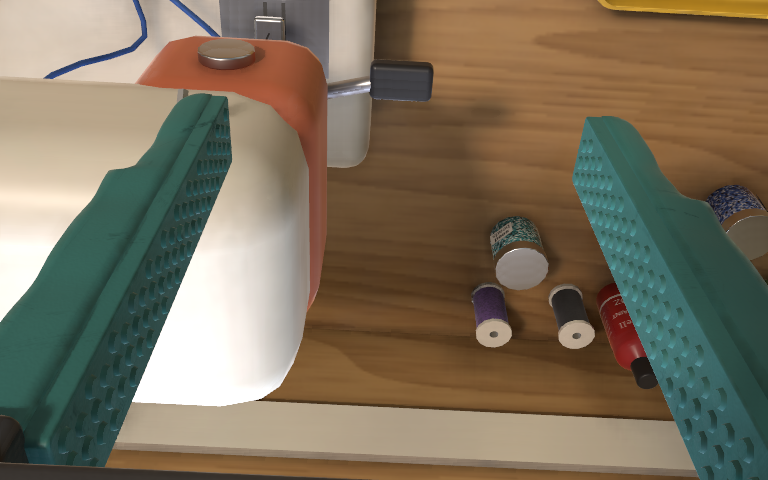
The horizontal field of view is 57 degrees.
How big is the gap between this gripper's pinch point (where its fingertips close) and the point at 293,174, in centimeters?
8.5

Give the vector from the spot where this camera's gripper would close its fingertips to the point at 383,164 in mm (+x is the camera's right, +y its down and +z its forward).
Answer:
(-5, -32, 359)

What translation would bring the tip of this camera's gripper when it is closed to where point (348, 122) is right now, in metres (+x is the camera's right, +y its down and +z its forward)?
(-0.026, -0.047, 0.264)

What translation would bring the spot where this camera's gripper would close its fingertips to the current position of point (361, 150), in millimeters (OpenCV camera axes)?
(-19, -32, 279)

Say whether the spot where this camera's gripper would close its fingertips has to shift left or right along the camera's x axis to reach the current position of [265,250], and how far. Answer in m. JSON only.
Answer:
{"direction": "left", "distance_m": 0.043}

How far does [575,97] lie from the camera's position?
0.493m

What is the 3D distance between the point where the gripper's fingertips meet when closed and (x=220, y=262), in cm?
8.6

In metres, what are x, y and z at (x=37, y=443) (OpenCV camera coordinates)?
(-0.038, 0.022, 0.078)

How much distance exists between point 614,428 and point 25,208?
0.453 m

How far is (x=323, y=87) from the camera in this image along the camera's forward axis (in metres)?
0.297

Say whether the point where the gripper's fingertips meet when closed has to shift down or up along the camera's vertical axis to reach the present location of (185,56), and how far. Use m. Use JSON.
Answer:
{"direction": "up", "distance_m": 0.048}

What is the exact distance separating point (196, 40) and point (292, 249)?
0.108 meters

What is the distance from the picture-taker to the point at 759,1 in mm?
448

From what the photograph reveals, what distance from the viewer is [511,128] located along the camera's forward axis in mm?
507

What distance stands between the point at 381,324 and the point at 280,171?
396mm

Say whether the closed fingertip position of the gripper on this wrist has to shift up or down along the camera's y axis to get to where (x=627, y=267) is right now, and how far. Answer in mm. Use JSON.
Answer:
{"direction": "down", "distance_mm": 29}

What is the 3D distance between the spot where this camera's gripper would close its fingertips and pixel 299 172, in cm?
9.3

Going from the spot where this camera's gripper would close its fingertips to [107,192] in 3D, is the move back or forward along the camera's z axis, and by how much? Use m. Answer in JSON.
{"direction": "back", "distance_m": 0.045}

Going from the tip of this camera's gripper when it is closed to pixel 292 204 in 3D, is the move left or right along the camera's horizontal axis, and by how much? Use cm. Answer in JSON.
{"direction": "left", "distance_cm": 3.6}

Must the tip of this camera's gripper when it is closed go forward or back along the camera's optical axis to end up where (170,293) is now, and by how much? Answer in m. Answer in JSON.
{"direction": "back", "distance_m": 0.044}
